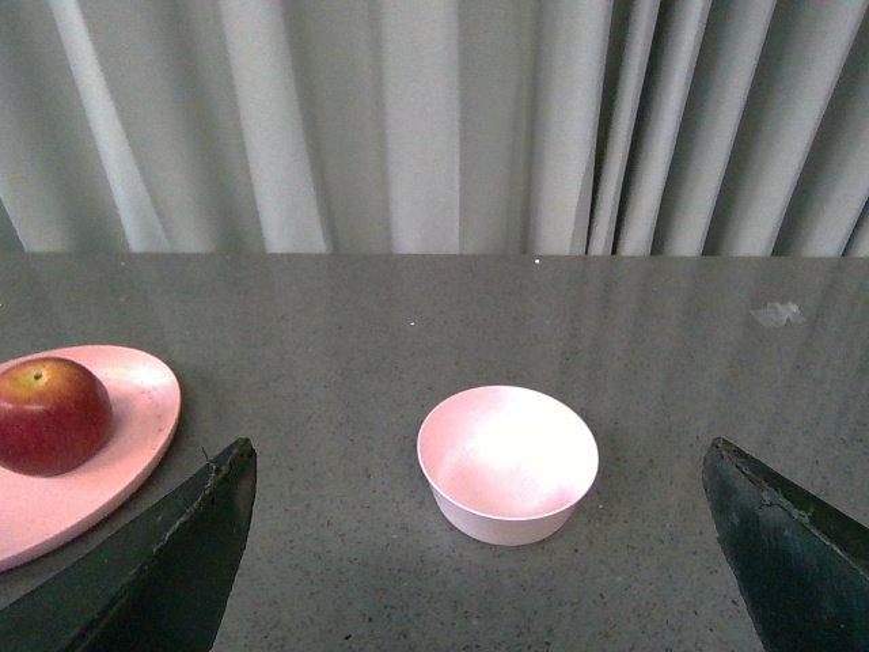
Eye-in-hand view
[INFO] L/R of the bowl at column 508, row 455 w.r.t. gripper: Right
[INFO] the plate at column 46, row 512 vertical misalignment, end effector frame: Down: 0.217 meters
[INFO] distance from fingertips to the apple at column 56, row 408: 0.387 meters
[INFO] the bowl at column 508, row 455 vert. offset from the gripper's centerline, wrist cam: Down: 0.219 meters
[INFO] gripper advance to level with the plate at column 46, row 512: 0.175 meters
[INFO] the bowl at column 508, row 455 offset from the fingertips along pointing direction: 0.236 meters
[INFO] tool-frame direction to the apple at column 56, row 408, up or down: Down
